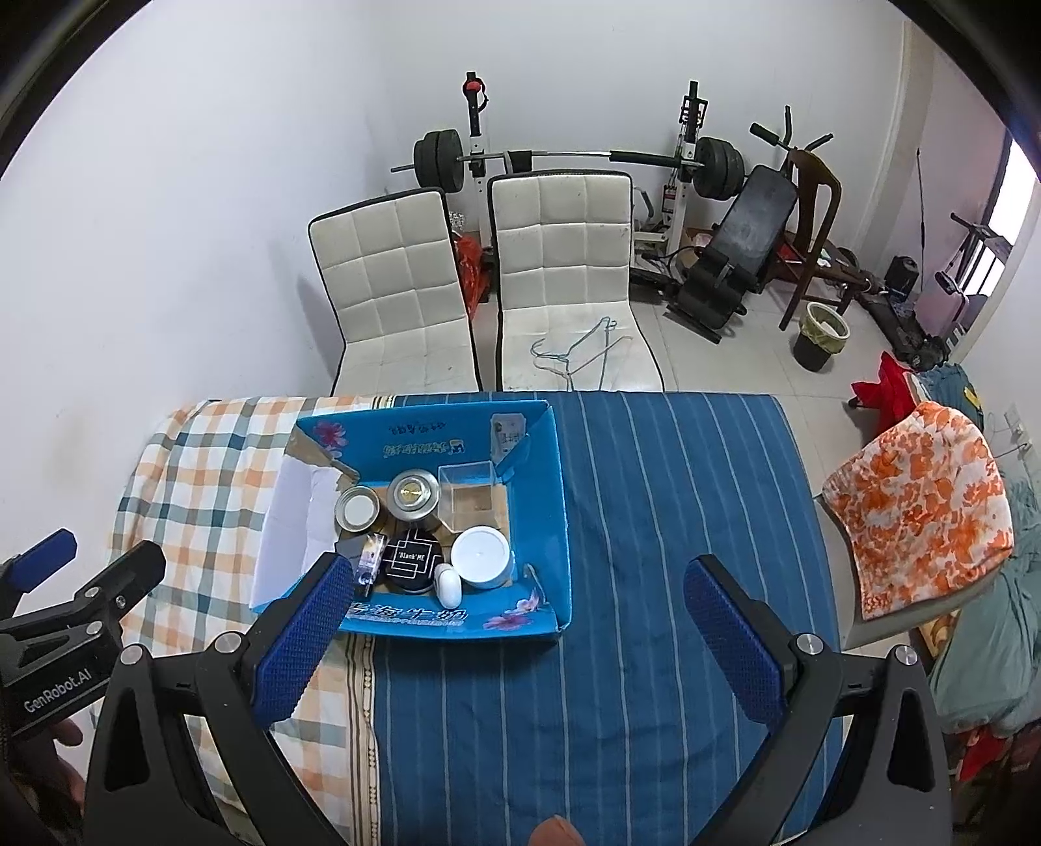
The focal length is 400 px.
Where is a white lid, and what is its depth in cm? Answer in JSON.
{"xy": [479, 550], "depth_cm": 40.7}
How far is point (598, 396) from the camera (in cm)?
58.3
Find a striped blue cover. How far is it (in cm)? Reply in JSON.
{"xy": [616, 727], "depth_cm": 34.0}
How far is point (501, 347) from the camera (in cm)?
105.4
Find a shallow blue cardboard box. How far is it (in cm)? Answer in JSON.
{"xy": [381, 442], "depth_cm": 46.1}
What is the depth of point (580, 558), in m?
0.454
